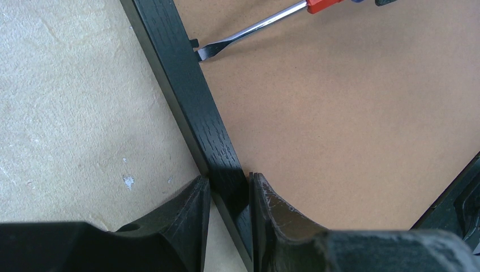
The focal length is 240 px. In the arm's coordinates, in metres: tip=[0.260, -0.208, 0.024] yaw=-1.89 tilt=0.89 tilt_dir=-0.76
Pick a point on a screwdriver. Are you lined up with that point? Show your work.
Screwdriver: pixel (270, 20)
Where the gripper would land if lowered vertically: (230, 179)
Gap right in the image: about 0.021 m
Gap up in the image: about 0.095 m
Image right, in the arm's axes = (cos(yaw), sin(yaw)) = (cos(-1.89), sin(-1.89)) = (-0.314, -0.949)
Image up, in the arm's axes = (-sin(yaw), cos(yaw)) = (0.949, -0.314)
Move = gap right * image right + gap up * image up = 0.021 * (-0.314, -0.949) + 0.095 * (0.949, -0.314) = (0.084, -0.050) m
Goal = tip + move = (0.260, -0.208) + (0.084, -0.050) = (0.344, -0.258) m
Distance to move = sqrt(0.084^2 + (-0.050)^2) = 0.098 m
Lined up (within 0.02 m)? 0.098 >= 0.02, so no
